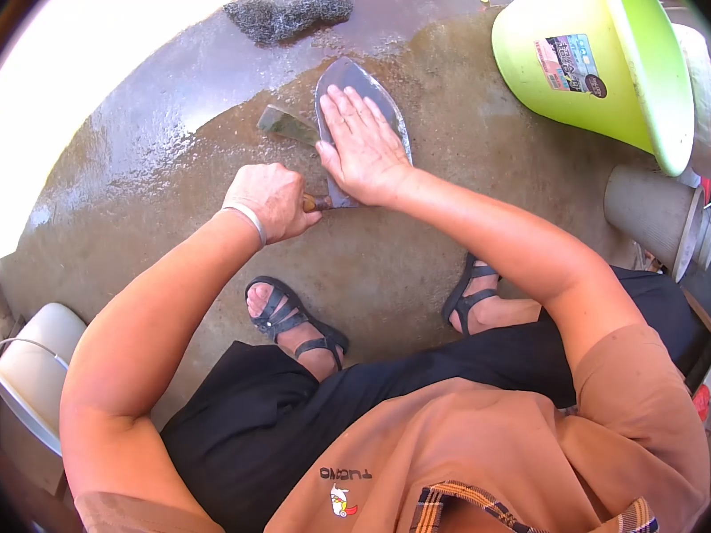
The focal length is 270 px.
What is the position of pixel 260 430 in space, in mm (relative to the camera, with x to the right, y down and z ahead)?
(-77, 130, 180)

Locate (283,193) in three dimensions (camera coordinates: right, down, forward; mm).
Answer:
(-77, -77, 275)

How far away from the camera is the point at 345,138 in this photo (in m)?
0.296

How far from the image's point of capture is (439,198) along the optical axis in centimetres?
26.5

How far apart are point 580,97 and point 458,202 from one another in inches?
9.50

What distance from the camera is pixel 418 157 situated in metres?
0.401

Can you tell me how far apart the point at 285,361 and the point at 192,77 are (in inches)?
17.15

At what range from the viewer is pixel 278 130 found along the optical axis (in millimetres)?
296

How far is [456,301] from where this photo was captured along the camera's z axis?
1.696 feet

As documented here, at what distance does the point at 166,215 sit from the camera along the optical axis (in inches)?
14.23

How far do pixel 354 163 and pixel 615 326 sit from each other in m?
0.309

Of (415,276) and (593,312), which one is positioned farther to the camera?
(415,276)

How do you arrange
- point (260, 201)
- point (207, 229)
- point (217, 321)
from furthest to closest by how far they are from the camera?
point (217, 321) > point (260, 201) > point (207, 229)

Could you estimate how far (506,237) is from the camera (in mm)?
235

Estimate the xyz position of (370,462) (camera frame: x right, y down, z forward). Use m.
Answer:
(0.010, 0.148, 0.166)

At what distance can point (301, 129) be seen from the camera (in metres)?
0.306

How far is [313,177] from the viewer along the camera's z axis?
1.287 ft

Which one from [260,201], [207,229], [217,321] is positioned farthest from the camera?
[217,321]

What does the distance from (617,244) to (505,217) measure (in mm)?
809

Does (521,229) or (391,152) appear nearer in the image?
(521,229)

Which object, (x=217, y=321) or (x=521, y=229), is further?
(x=217, y=321)

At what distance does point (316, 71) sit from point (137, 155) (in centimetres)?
30.7

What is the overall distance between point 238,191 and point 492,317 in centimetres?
43.8
